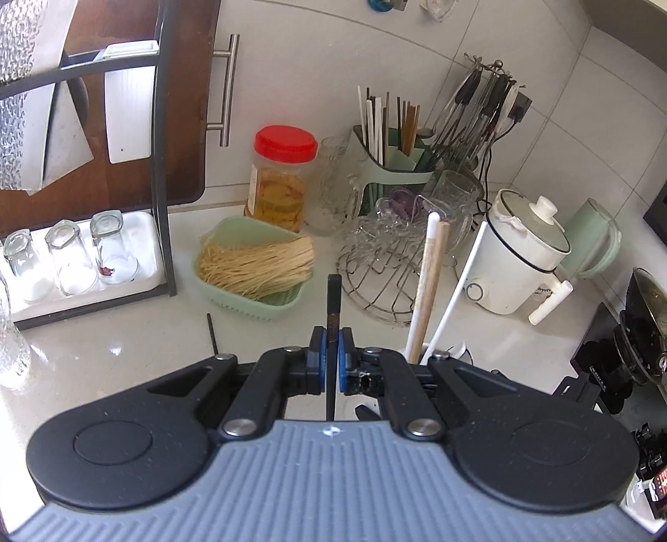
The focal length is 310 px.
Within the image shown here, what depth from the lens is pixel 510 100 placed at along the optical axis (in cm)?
48.6

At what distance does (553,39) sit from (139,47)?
1.025 metres

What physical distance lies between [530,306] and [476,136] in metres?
0.394

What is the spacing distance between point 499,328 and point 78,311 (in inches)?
26.65

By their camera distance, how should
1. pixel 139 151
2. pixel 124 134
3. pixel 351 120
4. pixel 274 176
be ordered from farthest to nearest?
1. pixel 351 120
2. pixel 274 176
3. pixel 139 151
4. pixel 124 134

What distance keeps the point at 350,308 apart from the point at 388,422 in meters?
0.393

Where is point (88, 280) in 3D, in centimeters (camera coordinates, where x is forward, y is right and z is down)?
(32.3, -32.7, 2.4)

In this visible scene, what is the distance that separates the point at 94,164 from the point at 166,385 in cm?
35.8

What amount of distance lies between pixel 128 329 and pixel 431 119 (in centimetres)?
69.0

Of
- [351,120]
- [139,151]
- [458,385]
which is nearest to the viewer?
[458,385]

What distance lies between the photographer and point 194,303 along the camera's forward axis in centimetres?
38.2

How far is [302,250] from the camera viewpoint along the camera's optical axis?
1.236 ft

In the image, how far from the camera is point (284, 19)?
1.099 feet

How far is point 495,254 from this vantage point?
0.487 metres

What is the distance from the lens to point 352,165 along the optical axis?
0.501 meters

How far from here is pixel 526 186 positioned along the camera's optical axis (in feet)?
3.337

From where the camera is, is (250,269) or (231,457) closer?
(231,457)

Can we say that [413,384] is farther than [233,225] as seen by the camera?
No

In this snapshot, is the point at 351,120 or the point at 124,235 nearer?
the point at 124,235

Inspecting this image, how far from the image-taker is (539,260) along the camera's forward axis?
0.439 metres

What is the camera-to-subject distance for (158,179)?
0.259m

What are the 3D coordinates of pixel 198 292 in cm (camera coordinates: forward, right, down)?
(39.5, -18.2, 4.1)

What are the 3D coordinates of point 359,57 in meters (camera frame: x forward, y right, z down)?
(0.436, 0.044, -0.339)
